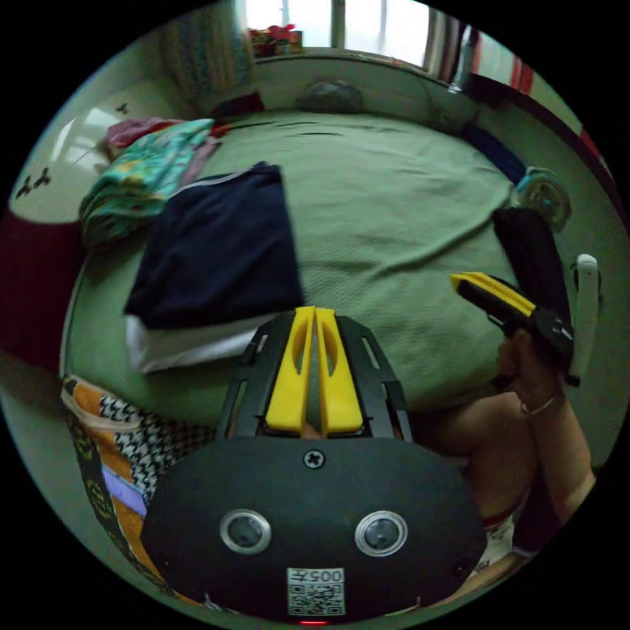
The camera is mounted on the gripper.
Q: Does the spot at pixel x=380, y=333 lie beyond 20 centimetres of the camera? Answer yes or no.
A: yes
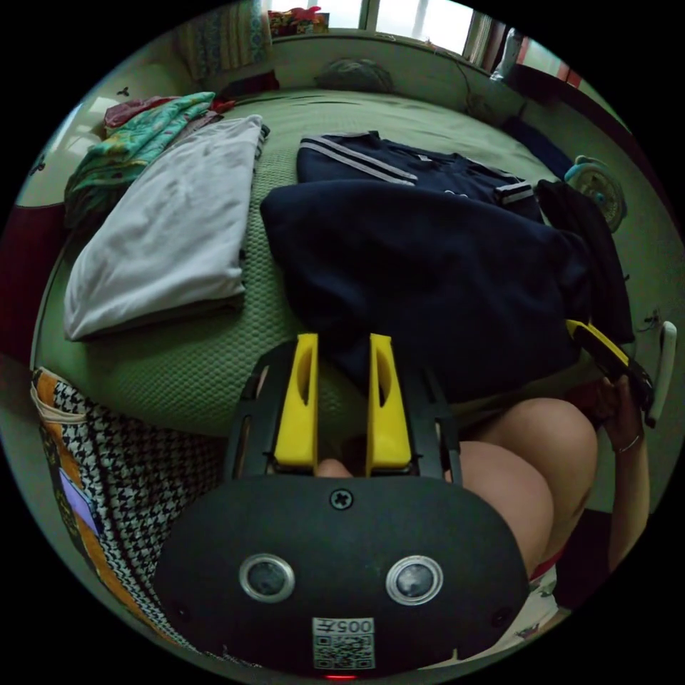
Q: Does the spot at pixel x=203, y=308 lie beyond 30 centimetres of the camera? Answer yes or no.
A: no
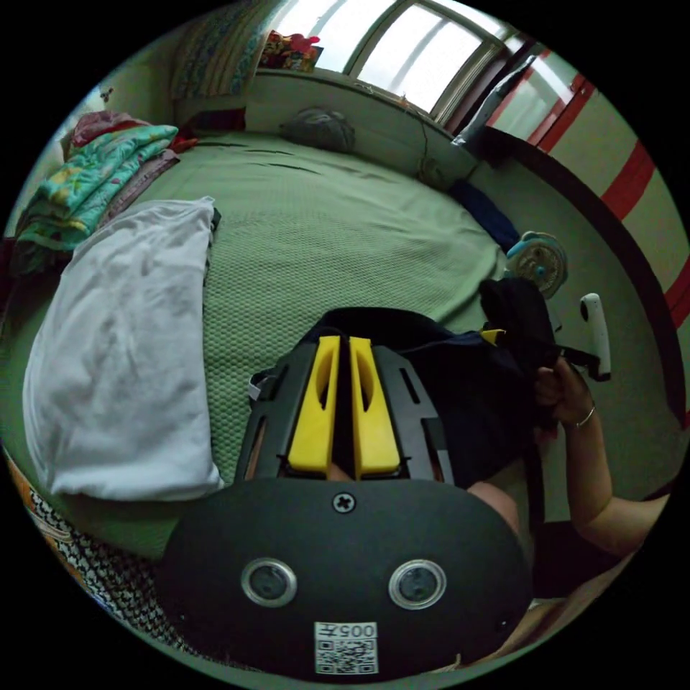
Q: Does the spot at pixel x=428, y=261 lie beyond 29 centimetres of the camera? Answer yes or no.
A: yes
